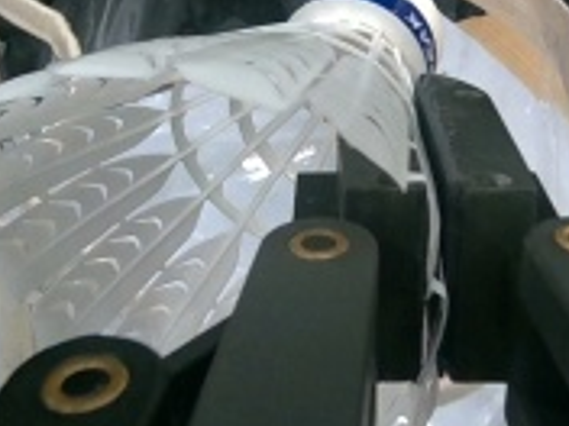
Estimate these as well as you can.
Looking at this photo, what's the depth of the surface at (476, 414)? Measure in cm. 33.0 centimeters
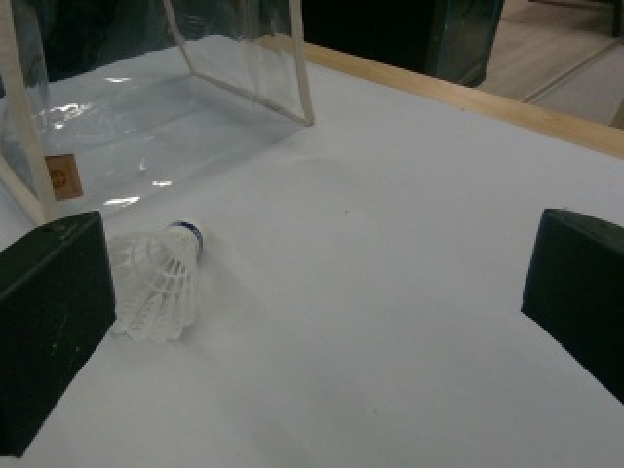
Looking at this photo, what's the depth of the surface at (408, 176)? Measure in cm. 33.9 centimeters
